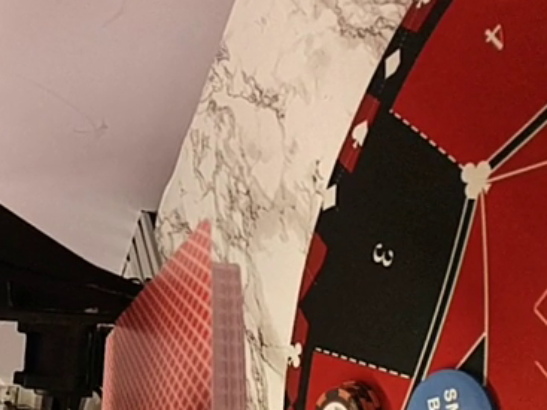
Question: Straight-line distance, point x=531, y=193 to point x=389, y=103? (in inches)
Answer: Approx. 4.0 inches

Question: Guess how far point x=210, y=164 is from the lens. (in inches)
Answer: Approx. 18.7 inches

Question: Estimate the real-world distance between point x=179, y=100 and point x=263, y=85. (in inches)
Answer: Approx. 8.5 inches

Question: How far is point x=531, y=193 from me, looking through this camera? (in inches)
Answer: Approx. 7.1 inches

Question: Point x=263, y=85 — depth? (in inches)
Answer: Approx. 16.0 inches

